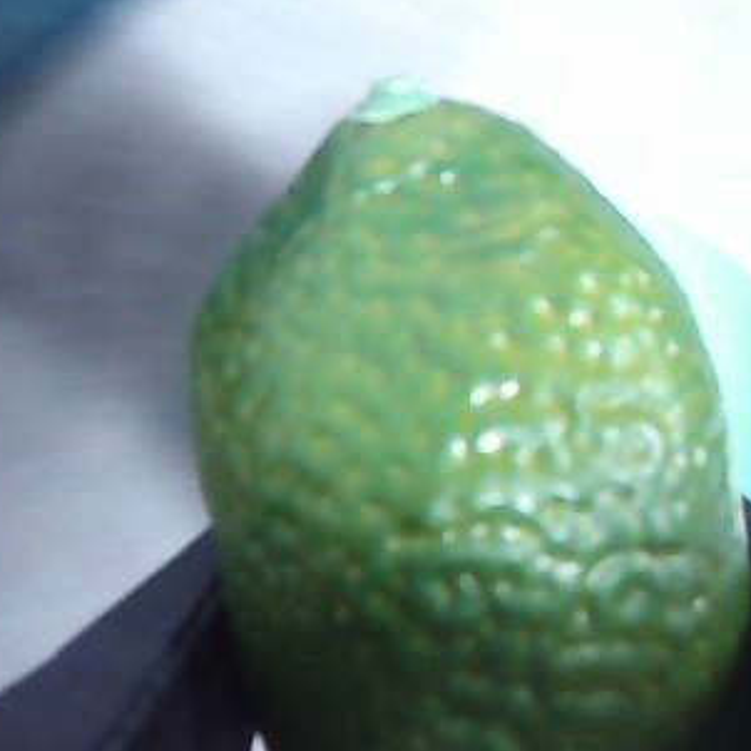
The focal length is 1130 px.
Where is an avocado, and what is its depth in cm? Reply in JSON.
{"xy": [476, 506], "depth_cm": 7.8}
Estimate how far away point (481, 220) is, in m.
0.09
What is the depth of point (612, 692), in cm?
8.1
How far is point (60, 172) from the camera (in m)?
0.26
